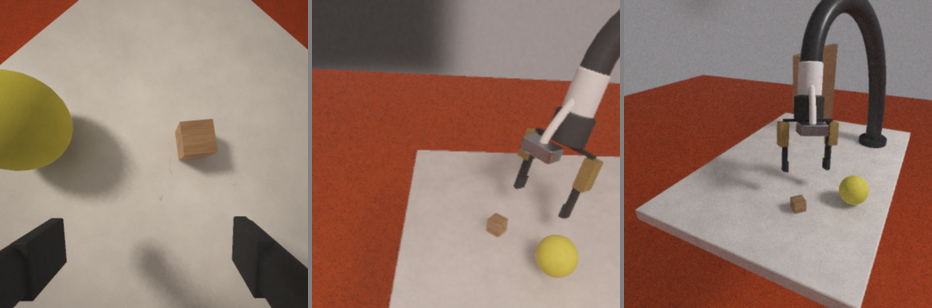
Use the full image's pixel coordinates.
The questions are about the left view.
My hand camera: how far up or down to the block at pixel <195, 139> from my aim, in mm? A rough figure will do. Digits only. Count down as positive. -58
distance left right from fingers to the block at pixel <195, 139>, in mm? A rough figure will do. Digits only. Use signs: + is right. +33
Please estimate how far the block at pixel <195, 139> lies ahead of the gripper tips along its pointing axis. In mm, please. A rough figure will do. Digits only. 48
